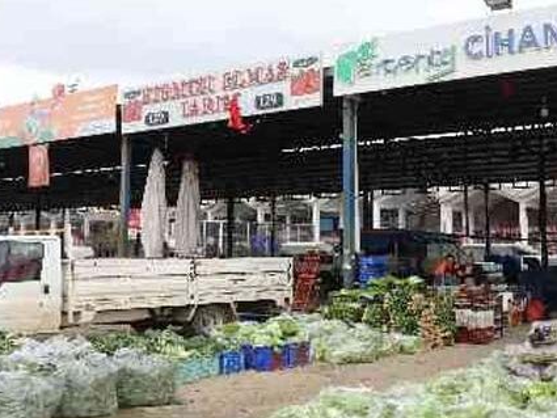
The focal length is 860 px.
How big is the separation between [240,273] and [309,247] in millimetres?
17984

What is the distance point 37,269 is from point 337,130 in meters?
11.4

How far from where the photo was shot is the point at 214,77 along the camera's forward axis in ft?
60.2

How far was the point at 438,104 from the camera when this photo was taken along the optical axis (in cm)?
1926

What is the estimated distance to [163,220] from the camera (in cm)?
1924

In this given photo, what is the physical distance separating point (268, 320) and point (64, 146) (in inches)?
484

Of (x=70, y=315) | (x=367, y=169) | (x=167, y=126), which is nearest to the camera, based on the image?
(x=70, y=315)

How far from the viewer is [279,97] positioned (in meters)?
17.2

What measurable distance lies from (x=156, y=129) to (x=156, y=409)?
1162cm

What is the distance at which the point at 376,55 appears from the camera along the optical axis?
628 inches

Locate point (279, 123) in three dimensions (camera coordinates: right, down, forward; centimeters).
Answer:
(3, -213, 2155)

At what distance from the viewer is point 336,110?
19.9 meters

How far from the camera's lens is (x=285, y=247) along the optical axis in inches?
1392

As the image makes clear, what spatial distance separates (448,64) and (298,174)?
1735 centimetres

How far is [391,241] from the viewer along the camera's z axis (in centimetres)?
2434

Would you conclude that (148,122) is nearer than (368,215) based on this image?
Yes

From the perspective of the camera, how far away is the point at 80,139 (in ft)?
74.8

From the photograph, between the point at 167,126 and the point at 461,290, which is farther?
the point at 167,126

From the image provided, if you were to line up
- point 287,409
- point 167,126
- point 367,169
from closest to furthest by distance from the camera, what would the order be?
point 287,409 < point 167,126 < point 367,169

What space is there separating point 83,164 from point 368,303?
16619 millimetres

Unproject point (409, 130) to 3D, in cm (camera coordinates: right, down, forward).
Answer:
(346, -208, 2273)

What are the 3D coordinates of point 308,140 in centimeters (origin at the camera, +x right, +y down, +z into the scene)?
(85, -192, 2430)

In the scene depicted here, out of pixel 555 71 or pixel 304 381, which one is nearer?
pixel 304 381
